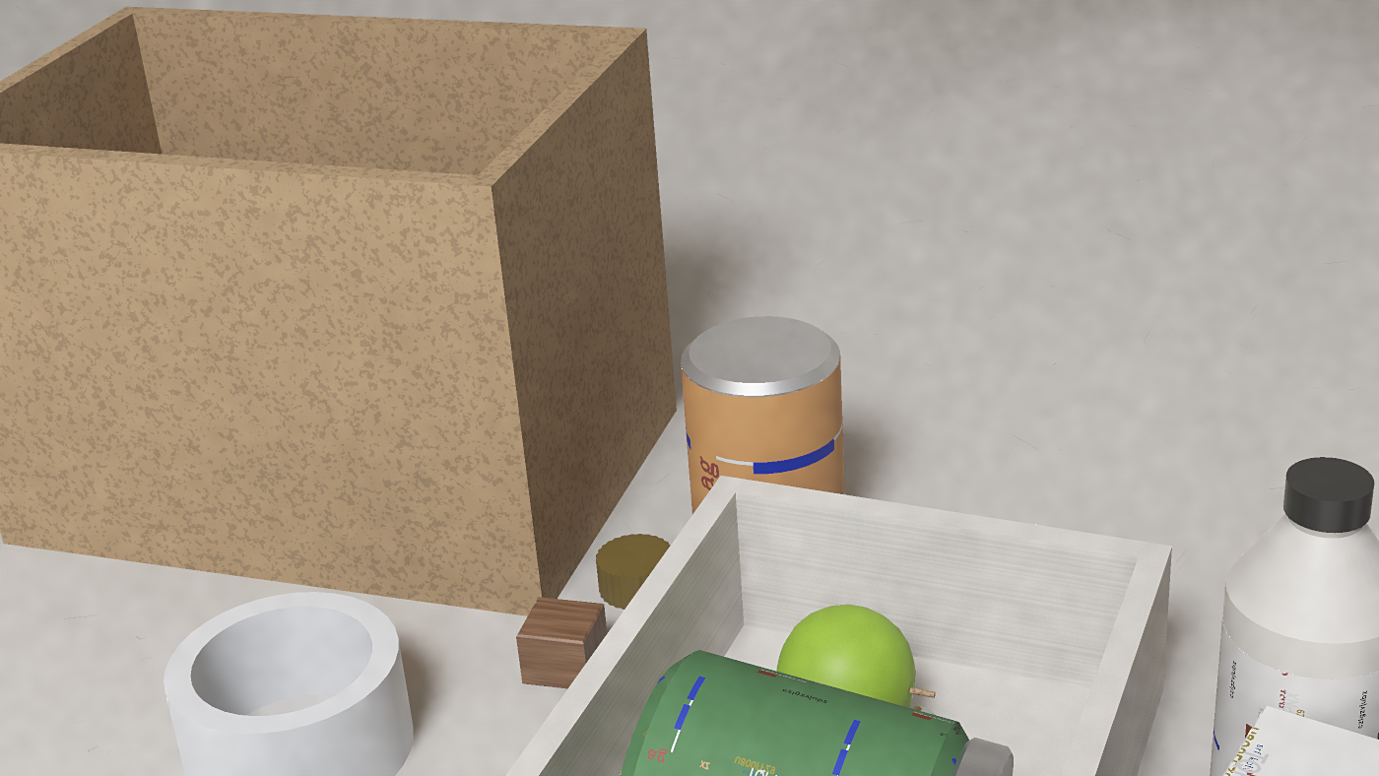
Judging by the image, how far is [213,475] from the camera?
37.31 inches

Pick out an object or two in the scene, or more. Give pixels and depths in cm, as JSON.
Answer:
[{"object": "can", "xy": [763, 406], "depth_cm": 88.6}, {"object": "bottle", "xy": [1303, 613], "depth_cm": 69.8}]

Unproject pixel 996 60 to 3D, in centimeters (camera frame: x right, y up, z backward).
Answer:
(24.0, 25.6, -154.2)

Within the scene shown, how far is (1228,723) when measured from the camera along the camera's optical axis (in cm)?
74.1

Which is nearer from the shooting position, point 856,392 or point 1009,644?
point 1009,644

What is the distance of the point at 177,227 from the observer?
88.2cm

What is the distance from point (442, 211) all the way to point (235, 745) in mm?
236

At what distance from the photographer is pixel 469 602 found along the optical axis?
3.072 feet

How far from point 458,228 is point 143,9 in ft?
1.097

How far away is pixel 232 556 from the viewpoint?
970 mm

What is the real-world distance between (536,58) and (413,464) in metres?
0.228

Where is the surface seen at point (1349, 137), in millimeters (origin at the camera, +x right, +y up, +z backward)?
(456, 173, -1364)

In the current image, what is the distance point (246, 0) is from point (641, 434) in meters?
0.940

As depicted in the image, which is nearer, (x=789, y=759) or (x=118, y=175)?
(x=789, y=759)

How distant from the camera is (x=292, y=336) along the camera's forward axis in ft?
2.925

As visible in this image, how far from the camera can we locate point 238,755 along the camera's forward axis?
31.31 inches

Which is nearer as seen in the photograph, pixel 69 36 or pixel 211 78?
pixel 211 78

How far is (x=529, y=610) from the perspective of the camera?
3.042 ft
